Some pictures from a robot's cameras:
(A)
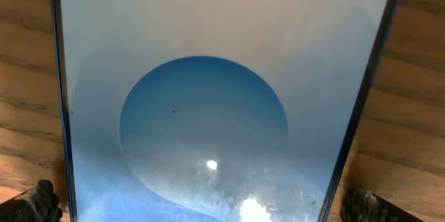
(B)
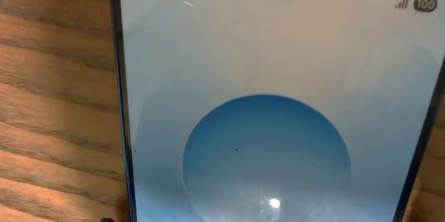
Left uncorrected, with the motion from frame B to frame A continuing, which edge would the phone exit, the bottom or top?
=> Top
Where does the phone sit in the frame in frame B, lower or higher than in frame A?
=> Lower
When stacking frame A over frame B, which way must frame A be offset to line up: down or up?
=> Down
